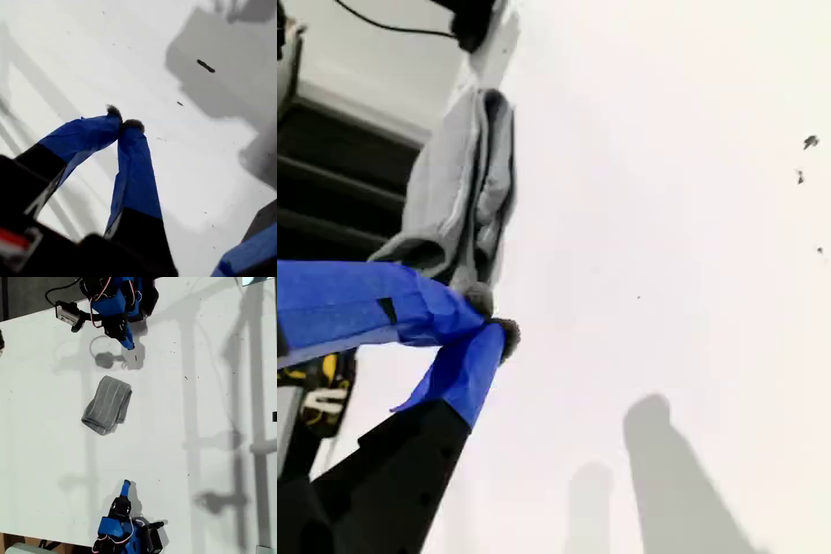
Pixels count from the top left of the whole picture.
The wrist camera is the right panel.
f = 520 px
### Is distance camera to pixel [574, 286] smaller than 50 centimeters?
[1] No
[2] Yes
[2] Yes

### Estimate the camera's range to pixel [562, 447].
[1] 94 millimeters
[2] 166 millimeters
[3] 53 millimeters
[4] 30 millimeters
[2] 166 millimeters

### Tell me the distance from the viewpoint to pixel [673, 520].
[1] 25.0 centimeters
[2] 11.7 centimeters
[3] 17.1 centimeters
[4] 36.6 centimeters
[2] 11.7 centimeters

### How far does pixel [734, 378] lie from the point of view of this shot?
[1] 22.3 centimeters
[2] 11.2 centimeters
[2] 11.2 centimeters

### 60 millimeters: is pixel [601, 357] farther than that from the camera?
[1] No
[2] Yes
[2] Yes

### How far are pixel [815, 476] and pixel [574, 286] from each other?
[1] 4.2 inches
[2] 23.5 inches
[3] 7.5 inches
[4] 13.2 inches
[1] 4.2 inches

